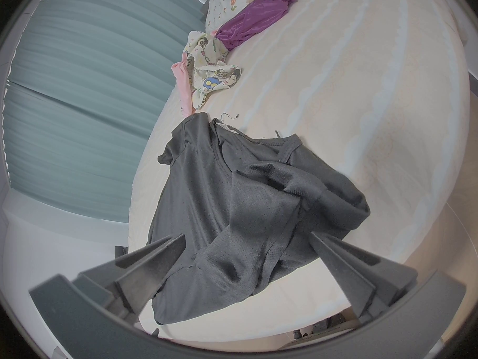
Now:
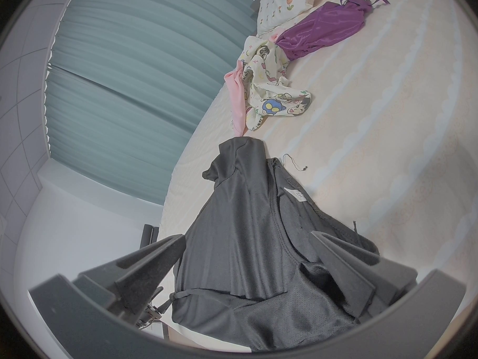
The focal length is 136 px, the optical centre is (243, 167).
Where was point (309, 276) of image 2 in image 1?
[246, 176]
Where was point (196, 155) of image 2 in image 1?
[153, 153]
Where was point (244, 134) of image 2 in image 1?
[191, 114]
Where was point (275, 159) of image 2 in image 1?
[215, 119]
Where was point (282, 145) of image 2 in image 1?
[221, 109]
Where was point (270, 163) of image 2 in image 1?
[212, 123]
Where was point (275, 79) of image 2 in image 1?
[214, 64]
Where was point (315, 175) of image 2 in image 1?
[244, 117]
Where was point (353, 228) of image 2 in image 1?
[276, 136]
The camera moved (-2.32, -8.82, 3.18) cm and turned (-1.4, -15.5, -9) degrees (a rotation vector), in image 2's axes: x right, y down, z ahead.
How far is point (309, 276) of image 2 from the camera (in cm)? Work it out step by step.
In image 1: (246, 176)
Lens distortion: too large to triangulate
Estimated depth: about 9.5 cm
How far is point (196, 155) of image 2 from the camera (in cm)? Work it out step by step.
In image 1: (153, 153)
Lens distortion: too large to triangulate
Estimated depth: about 74.6 cm
